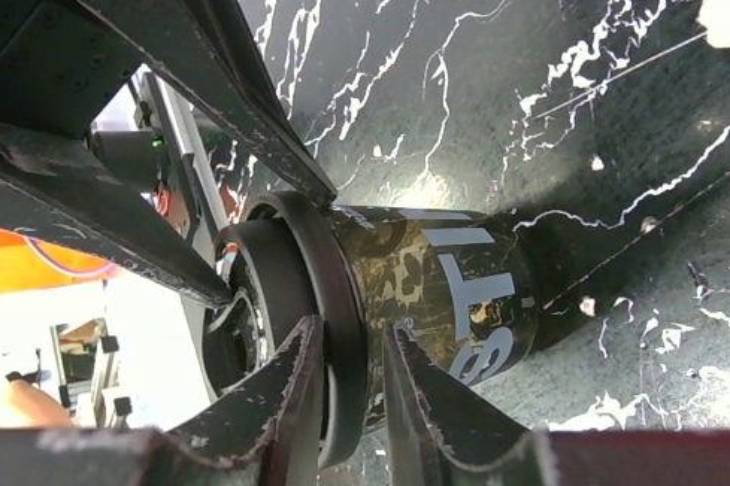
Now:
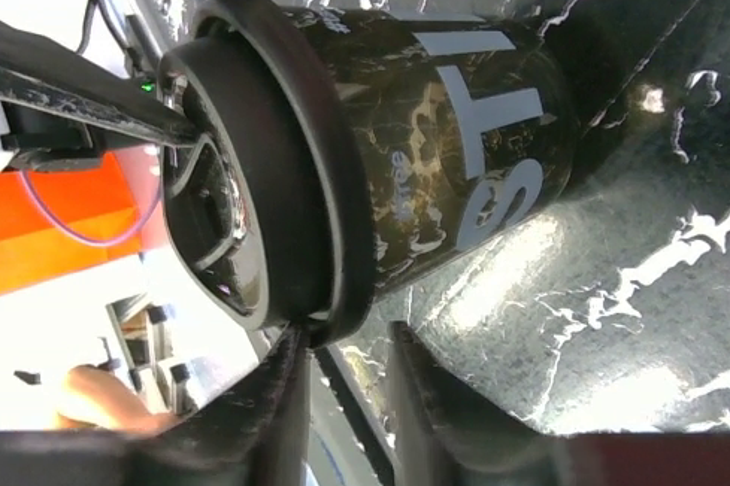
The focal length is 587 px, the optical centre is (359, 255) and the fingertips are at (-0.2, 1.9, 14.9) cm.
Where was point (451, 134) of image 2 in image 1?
[446, 305]
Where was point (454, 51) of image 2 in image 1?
[451, 243]
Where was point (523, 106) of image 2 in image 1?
[500, 286]
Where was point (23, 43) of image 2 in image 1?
[131, 212]
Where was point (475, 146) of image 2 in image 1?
[464, 315]
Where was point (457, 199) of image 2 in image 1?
[446, 354]
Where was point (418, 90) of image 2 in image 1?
[422, 271]
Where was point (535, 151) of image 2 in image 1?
[508, 320]
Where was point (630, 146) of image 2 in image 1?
[569, 334]
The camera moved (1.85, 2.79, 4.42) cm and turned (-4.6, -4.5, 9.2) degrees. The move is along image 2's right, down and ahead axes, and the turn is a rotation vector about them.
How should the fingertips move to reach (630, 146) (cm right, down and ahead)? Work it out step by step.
Match in image 1: (569, 334)
Lens distortion: small
Corrected for the turn = (569, 334) rotated by (4.6, 4.5, -9.2) degrees = (628, 249)
Shift in y = 249 - 146 = 103 px
Pixels from centre = 249 - 255 = -6 px
Depth = (focal length * move down - pixels from centre * move ahead) / shift = (587 * 2.79 - (-6) * 4.42) / 103 = (1637.73 - (-26.52)) / 103 = 1664.25 / 103 = 16.2 cm
Right of the camera = (x - centre x) * depth / focal length = (630 - 359) * 16.2 / 587 = 7.5 cm
Down from the camera = (y - centre y) * depth / focal length = (146 - 255) * 16.2 / 587 = -3.0 cm
Offset = (right, down, depth) - fingertips = (7.5, -3.0, 16.2) - (-0.2, 1.9, 14.9) = (7.7, -4.9, 1.3) cm
Between the fingers? no
